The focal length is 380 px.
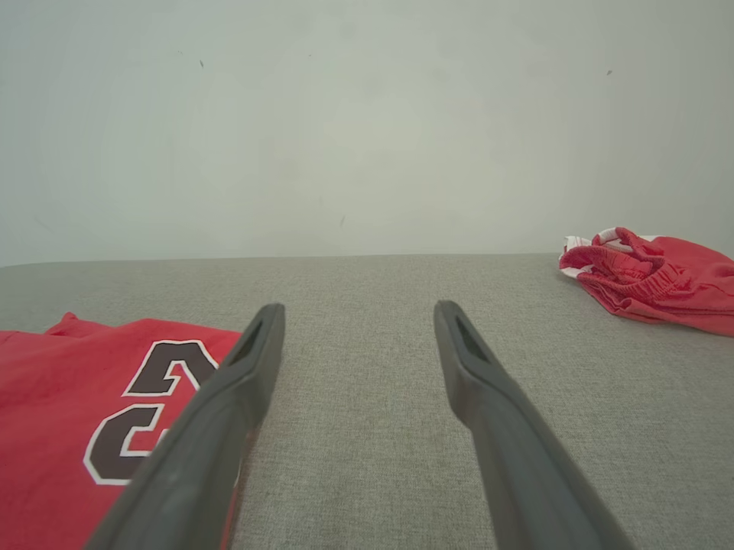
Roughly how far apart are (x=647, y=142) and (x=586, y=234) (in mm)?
151

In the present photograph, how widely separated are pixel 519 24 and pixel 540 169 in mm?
196

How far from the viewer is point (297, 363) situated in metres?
0.275

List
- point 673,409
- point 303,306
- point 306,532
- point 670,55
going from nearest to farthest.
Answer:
point 306,532, point 673,409, point 303,306, point 670,55

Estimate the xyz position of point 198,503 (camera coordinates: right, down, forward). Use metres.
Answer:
(-0.026, 0.035, 0.055)

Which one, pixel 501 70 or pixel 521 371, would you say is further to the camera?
pixel 501 70

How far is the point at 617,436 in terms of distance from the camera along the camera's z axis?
207 millimetres

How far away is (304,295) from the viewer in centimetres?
37.2

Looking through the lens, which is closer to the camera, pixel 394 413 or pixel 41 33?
pixel 394 413

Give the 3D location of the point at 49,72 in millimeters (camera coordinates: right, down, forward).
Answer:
(-497, -317, 598)

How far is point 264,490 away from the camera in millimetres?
189

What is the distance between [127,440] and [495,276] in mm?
345

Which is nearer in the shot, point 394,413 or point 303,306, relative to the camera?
point 394,413

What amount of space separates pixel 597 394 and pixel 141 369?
29.1cm

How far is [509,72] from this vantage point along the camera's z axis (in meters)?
0.538

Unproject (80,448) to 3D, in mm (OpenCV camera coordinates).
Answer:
(-145, 87, 182)

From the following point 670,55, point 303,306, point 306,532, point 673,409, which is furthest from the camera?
point 670,55

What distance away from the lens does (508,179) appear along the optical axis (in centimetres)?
59.3

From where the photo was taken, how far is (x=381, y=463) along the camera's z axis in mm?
199

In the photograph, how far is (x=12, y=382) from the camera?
0.689 ft

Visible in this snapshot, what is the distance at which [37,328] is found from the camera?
318 mm

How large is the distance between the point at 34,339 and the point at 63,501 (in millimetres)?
148

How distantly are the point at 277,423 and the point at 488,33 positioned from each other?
0.557 meters
